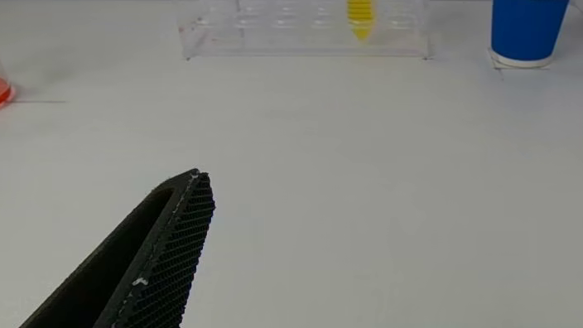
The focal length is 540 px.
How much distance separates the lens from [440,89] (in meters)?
0.46

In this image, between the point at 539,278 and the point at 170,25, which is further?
the point at 170,25

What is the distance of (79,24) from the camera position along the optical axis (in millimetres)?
643

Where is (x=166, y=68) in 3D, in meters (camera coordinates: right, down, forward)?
(-0.113, -0.088, 0.532)

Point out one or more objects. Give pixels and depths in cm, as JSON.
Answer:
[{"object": "yellow tube", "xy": [360, 2], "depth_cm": 50.7}]

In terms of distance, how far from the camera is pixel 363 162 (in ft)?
1.25

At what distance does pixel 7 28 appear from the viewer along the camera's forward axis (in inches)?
25.36

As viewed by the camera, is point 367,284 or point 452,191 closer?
point 367,284

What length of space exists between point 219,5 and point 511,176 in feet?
1.10

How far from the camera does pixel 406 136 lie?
1.327ft

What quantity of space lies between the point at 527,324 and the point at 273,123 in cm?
25.1

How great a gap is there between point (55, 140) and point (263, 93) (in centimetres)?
16.3

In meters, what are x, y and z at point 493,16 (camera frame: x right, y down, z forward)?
(0.188, -0.136, 0.487)

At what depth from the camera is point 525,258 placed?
288mm

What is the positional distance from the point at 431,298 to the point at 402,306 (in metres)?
0.02

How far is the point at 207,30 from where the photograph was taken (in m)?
0.55

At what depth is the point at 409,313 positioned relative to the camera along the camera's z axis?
0.27 metres

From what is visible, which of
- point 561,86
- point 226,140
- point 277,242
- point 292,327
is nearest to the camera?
point 292,327
